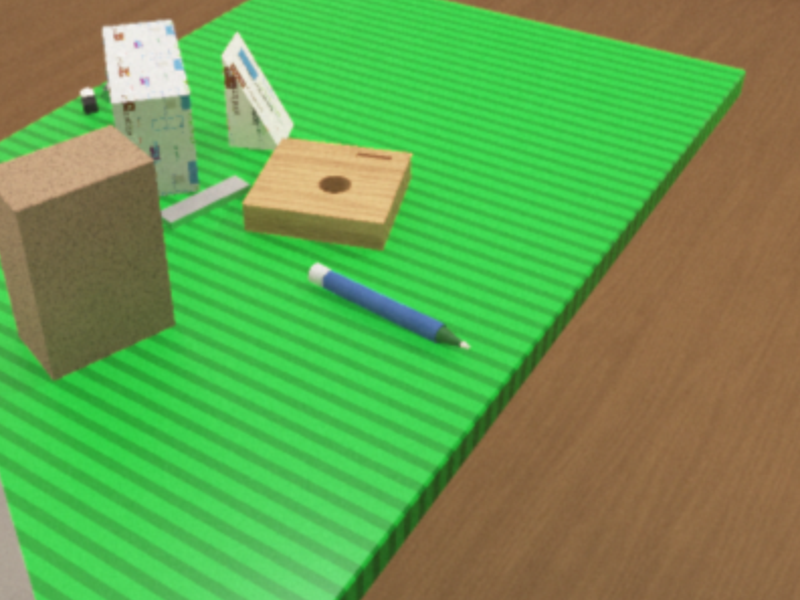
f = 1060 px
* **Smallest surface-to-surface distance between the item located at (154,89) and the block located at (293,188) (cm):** 5.7
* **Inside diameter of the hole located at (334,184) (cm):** 2.8
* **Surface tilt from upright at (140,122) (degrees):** 0
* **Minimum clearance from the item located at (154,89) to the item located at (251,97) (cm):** 3.6
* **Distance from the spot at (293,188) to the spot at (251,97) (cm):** 12.6
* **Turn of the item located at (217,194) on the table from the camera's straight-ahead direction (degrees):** 43
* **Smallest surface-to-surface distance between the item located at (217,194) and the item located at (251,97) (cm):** 6.1
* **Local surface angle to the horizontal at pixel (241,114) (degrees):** 90
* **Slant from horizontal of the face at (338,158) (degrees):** 0
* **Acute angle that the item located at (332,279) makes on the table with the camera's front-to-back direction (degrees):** 55
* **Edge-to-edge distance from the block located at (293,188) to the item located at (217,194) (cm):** 1.4
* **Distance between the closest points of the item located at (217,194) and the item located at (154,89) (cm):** 1.1
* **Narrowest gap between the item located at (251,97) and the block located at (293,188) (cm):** 2.2
